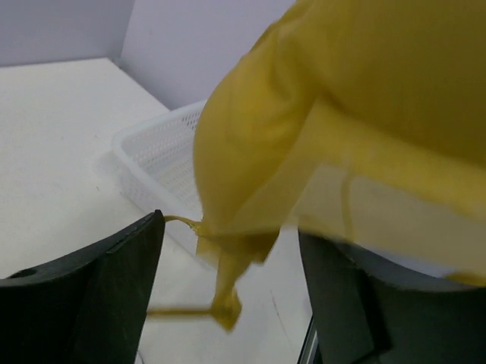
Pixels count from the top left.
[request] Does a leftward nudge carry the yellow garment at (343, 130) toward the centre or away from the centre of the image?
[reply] toward the centre
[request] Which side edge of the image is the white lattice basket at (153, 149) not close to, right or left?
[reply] right
